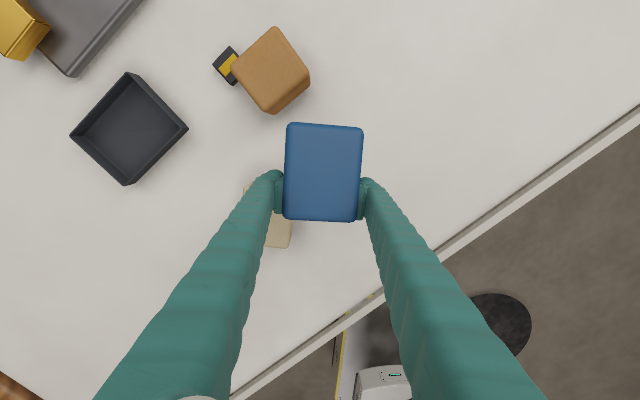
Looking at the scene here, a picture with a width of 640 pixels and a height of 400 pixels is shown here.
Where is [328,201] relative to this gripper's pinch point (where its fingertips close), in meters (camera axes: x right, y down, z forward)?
(0.009, 0.009, -0.049)

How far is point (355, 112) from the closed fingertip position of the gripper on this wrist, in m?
0.222

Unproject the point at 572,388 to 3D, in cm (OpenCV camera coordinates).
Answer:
(164.5, 122.8, 162.9)

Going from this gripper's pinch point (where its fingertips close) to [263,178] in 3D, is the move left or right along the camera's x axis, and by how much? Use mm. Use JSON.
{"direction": "left", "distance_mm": 62}

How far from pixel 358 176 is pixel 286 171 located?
0.240ft

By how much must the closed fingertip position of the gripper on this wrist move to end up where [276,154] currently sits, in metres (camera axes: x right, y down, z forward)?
(-0.081, -0.078, 0.167)

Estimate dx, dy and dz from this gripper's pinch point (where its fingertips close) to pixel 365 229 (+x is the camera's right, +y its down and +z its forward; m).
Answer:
(0.093, 0.068, 0.208)

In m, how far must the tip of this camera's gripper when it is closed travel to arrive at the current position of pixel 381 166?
0.218

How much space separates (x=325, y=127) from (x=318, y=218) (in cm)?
9.1

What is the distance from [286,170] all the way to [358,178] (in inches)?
2.89

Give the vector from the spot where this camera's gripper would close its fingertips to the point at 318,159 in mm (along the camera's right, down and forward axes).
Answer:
(-1, -33, -54)

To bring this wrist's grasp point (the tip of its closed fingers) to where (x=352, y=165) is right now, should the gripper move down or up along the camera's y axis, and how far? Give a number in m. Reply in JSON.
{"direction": "up", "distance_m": 0.027}

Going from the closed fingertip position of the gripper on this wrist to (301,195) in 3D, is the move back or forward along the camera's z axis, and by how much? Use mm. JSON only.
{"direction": "back", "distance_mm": 51}

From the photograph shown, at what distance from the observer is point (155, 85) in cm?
43.7

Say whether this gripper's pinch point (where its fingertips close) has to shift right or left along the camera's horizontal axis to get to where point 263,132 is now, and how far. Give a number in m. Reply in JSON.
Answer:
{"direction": "left", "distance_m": 0.103}

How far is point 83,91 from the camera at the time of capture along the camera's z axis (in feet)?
1.438

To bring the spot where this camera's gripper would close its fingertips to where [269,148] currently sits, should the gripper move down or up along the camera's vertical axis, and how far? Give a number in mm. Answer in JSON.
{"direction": "up", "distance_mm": 89}

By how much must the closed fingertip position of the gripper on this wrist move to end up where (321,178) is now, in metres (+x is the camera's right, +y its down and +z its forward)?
(0.002, -0.014, -0.052)

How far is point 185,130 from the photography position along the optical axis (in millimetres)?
444

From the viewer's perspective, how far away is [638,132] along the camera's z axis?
1.210 m
